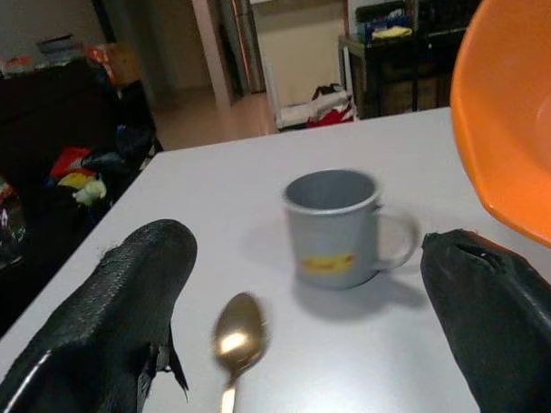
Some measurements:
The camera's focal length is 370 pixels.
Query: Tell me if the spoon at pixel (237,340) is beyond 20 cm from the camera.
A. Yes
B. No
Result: A
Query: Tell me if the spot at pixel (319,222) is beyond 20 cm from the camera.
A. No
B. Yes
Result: B
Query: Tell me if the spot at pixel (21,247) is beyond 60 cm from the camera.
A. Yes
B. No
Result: A
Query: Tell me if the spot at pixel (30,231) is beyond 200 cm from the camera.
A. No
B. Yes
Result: A
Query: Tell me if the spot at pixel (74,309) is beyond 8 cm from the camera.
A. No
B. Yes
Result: A
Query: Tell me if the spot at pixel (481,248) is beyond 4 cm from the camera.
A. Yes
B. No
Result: A
